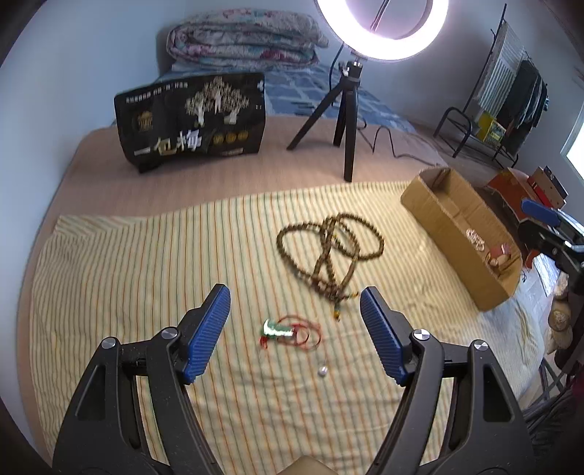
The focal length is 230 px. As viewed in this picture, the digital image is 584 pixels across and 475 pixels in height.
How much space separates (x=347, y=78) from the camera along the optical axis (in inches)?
10.94

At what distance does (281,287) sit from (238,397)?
124 millimetres

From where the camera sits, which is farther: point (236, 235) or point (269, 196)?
point (269, 196)

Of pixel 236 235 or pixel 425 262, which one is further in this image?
pixel 425 262

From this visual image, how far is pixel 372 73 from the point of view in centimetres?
134.3

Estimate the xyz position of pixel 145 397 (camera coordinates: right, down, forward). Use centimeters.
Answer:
(-13.7, 15.5, 13.1)

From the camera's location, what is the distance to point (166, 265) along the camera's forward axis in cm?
22.0

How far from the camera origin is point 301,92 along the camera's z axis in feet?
2.269

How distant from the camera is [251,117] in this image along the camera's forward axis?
32.0cm

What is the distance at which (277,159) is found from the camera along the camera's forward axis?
14.97 inches

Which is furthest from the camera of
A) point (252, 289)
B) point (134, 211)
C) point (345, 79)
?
point (345, 79)

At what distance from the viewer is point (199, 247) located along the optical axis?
9.57 inches

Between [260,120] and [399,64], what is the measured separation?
5.676 feet

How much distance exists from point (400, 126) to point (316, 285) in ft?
2.325

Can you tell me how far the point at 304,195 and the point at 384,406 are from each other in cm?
29.3

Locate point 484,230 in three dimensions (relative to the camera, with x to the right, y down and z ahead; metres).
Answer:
(0.400, 0.000, 0.343)

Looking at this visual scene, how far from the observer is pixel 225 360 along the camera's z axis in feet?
0.578

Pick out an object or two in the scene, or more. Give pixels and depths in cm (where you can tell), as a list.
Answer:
- cardboard box (431, 198): 29.3 cm
- red-cord pendant (279, 330)
- brown bead necklace (330, 249)
